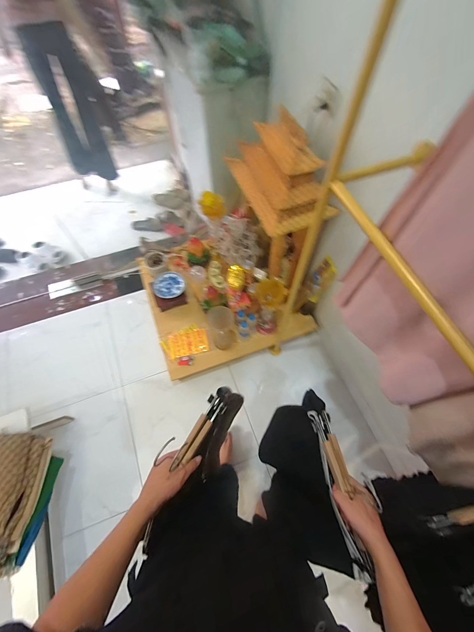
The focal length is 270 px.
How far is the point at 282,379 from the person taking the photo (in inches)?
60.83

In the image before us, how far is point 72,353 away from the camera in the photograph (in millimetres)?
1646

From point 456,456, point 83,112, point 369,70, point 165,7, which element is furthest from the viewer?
point 83,112

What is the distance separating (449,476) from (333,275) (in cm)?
88.8

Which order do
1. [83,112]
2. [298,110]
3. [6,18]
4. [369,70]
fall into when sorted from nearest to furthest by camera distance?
[369,70], [298,110], [6,18], [83,112]

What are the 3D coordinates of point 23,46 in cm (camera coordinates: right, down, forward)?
(-116.4, -146.1, 156.2)

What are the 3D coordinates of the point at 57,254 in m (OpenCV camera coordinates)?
(-1.315, -0.445, 2.019)

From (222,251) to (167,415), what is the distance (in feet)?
2.969

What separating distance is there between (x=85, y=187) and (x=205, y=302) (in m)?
1.760

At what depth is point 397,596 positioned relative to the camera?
394mm

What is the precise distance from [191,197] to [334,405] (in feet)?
5.656

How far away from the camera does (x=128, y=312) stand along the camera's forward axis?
1773 millimetres

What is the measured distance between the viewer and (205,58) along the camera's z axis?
1171 millimetres

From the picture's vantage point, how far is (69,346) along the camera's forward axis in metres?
1.672

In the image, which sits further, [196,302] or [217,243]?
[196,302]

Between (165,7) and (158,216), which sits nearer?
(165,7)

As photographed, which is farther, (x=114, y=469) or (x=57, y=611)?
(x=114, y=469)

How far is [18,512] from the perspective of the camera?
0.923 metres

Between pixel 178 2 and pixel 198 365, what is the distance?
171.6 centimetres

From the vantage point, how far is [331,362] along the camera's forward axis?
62.24 inches

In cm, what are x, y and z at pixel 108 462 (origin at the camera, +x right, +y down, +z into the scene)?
(-64.6, 73.7, 132.3)

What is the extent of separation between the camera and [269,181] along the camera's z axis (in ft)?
3.637

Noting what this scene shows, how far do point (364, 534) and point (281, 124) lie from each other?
4.054ft
